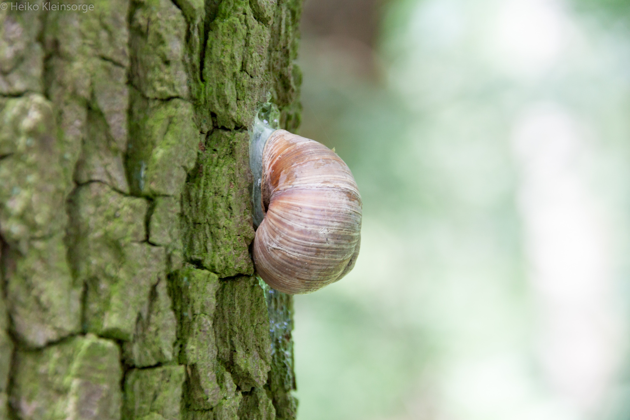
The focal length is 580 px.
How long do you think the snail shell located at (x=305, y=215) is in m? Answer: 0.039
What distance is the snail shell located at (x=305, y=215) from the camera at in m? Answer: 0.143
